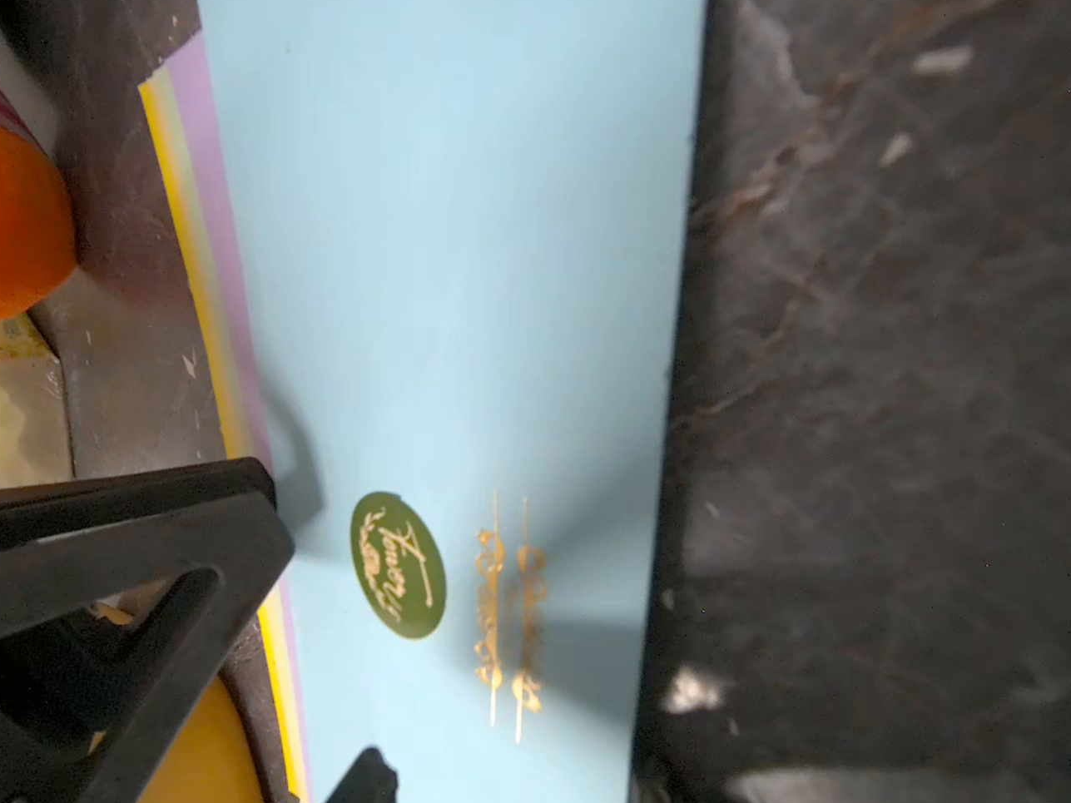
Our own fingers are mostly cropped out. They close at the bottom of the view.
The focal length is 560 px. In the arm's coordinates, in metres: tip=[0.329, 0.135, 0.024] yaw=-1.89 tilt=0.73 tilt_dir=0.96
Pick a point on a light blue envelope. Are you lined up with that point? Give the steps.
Light blue envelope: at (455, 105)
Spot straight below the gripper: (569, 730)
Offset right in the picture ≈ -0.024 m
Offset up in the picture ≈ 0.101 m
Picture right, in the arm's axes = (cos(yaw), sin(yaw)) = (cos(-1.89), sin(-1.89)) = (-0.314, -0.949)
Picture up, in the arm's axes = (-sin(yaw), cos(yaw)) = (0.949, -0.314)
Move = offset right × picture right + offset up × picture up = -0.024 × (-0.314, -0.949) + 0.101 × (0.949, -0.314) = (0.103, -0.009) m
Goal = tip + move = (0.329, 0.135) + (0.103, -0.009) = (0.432, 0.126) m
Distance to move = √(0.103² + (-0.009)²) = 0.103 m
Lined up (within 0.02 m)? 0.103 ≥ 0.02, so no
